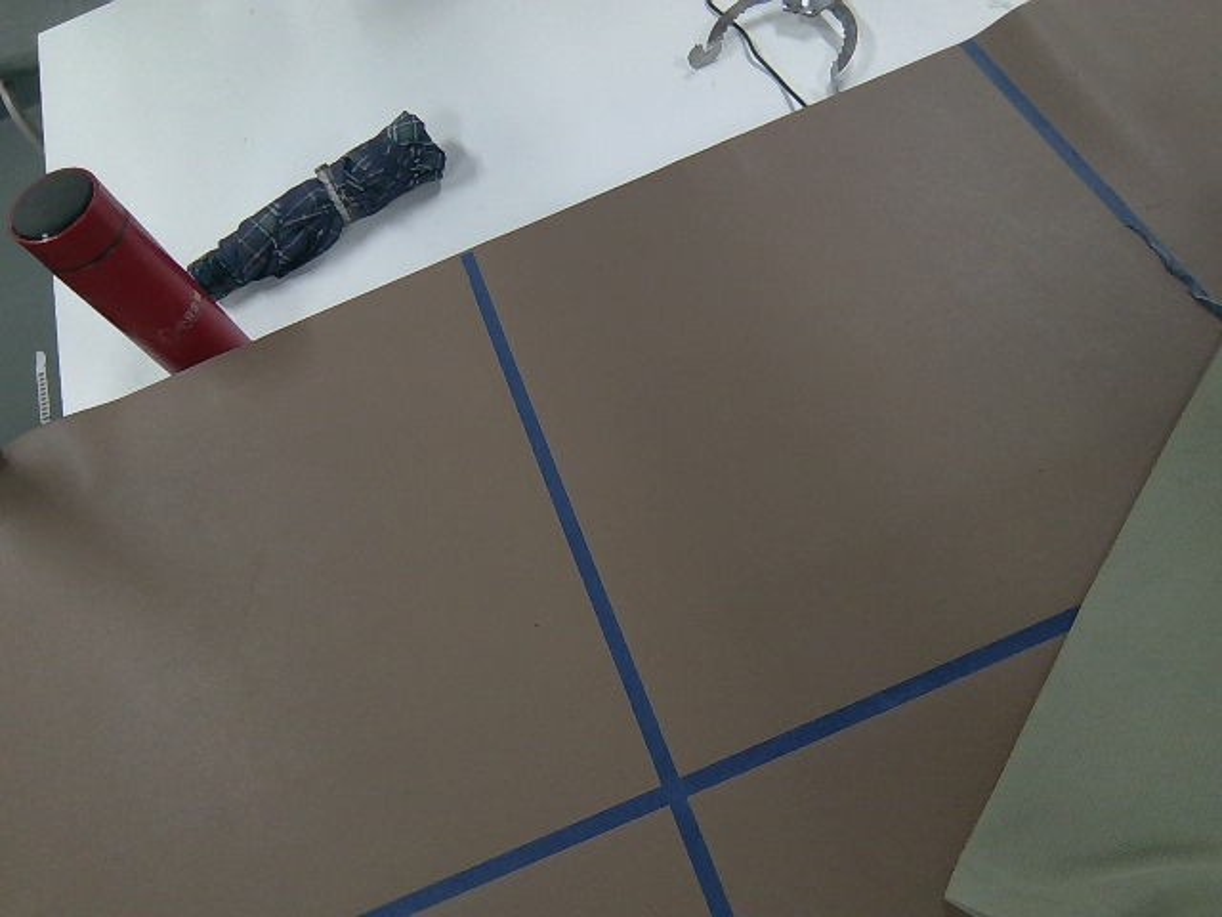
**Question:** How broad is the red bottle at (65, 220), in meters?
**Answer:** Approximately 0.061 m

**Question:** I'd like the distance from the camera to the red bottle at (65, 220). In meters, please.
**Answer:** Approximately 0.559 m

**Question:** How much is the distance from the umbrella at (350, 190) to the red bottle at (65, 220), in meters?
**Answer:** Approximately 0.273 m

